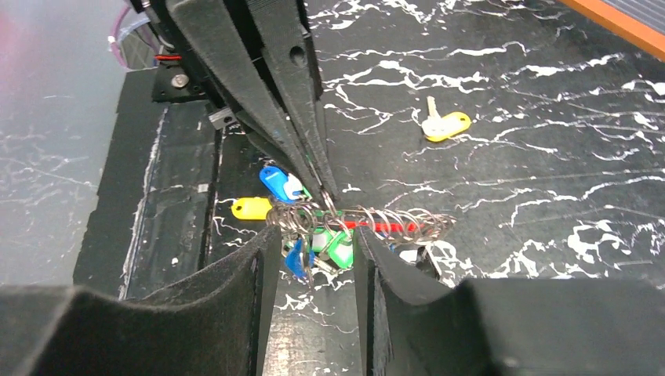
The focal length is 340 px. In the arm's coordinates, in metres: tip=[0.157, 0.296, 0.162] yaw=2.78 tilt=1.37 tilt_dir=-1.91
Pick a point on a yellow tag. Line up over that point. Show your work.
Yellow tag: pixel (439, 129)
Spot straight below the gripper: (327, 266)
Offset right in the image ≈ 0.102 m
Offset up in the image ≈ 0.155 m
Image right, in the arm's axes = (cos(yaw), sin(yaw)) = (cos(2.78), sin(2.78)) = (-0.935, 0.354)
Image up, in the arm's axes = (-sin(yaw), cos(yaw)) = (-0.354, -0.935)
Move = offset right × image right + offset up × image up = 0.102 × (-0.935, 0.354) + 0.155 × (-0.354, -0.935) = (-0.150, -0.109) m
New position = tip + move = (0.157, 0.296) + (-0.150, -0.109) = (0.007, 0.187) m
Length of the move = √((-0.150)² + (-0.109)²) = 0.185 m
Lined up before moving (within 0.02 m)? 0.185 ≥ 0.02, so no
